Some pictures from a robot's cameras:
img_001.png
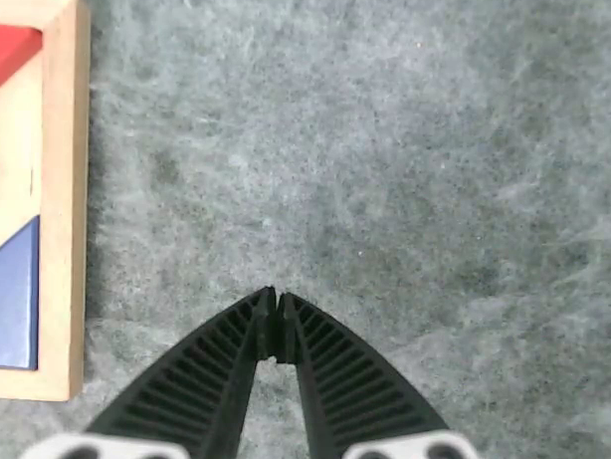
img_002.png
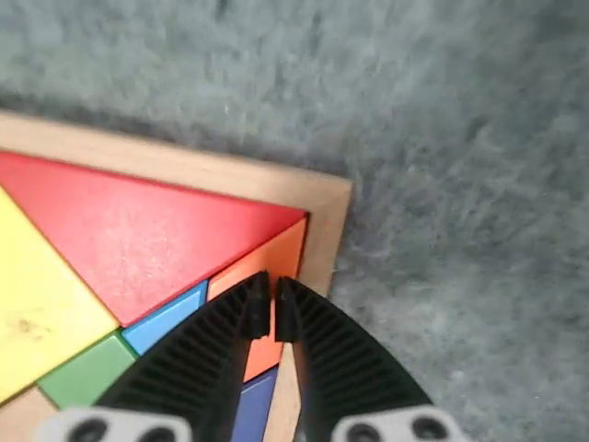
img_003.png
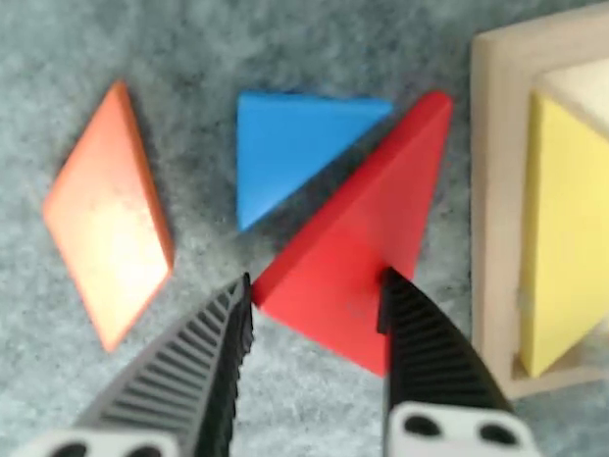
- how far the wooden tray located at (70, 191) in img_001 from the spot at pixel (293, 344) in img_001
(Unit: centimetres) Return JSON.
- {"estimate_cm": 8.1}
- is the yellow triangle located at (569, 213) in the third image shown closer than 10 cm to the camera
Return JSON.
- {"estimate": false}
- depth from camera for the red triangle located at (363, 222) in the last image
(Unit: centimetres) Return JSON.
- {"estimate_cm": 13.2}
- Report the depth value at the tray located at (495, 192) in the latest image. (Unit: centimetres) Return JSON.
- {"estimate_cm": 13.4}
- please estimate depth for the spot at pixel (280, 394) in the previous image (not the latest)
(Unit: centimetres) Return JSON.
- {"estimate_cm": 13.4}
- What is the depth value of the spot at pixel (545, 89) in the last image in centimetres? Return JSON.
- {"estimate_cm": 11.7}
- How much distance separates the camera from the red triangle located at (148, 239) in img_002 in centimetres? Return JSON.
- {"estimate_cm": 12.7}
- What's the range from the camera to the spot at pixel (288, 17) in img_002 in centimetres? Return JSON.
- {"estimate_cm": 11.7}
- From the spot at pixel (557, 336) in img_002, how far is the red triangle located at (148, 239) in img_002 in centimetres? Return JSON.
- {"estimate_cm": 13.5}
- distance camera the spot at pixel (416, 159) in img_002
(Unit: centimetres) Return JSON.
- {"estimate_cm": 12.4}
